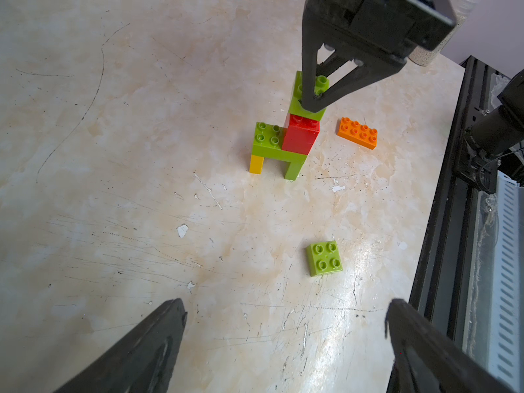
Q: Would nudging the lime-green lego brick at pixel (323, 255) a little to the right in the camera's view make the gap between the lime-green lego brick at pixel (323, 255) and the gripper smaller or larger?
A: larger
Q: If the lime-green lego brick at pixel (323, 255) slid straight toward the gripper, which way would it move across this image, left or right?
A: left
